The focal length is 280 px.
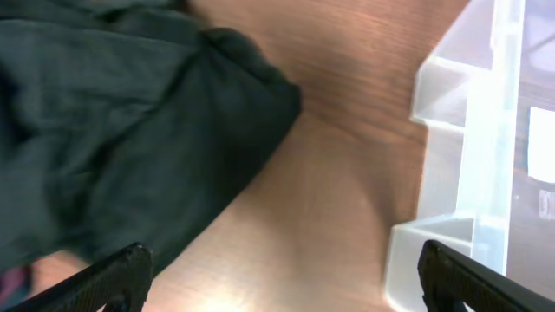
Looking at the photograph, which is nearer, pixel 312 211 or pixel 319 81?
pixel 312 211

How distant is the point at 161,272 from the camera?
238mm

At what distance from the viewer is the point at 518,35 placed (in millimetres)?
142

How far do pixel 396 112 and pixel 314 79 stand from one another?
0.088 meters

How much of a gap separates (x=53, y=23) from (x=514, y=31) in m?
0.269

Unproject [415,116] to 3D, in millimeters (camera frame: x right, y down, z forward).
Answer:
(135, -40, 277)

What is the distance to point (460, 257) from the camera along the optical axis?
0.076m

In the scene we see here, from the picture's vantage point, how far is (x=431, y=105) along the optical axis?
0.268 meters

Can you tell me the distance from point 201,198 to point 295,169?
8.9 centimetres

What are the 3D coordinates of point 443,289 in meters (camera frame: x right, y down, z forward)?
(0.046, 0.037, 0.077)

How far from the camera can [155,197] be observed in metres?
0.212

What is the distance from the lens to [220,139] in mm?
221

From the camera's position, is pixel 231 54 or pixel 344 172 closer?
pixel 231 54

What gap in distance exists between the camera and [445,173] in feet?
0.865

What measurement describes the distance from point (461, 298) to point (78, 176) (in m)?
0.221

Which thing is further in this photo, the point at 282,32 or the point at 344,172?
the point at 282,32

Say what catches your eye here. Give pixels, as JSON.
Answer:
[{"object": "clear container", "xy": [486, 130]}]

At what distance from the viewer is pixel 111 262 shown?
77 millimetres
